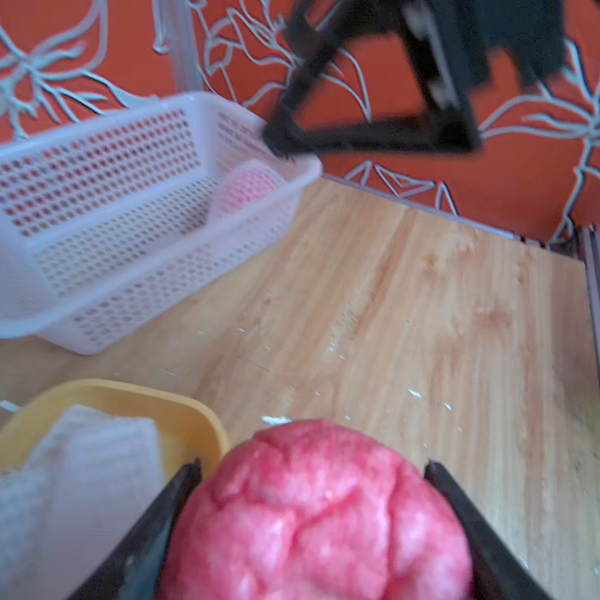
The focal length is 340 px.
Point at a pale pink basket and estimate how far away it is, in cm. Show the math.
Pixel: (70, 236)
Edges: (96, 118), (155, 315)
Apparent span = sqrt((155 - 96)^2 + (315 - 118)^2) = 206 px
Physical span: about 24.3 cm
Depth = focal length * physical span / apparent span = 340 * 24.3 / 206 = 40.1 cm
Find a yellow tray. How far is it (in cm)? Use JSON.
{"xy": [193, 436], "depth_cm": 27.7}
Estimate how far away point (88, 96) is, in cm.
50.3
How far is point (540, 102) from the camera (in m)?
0.455
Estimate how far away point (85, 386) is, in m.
0.261
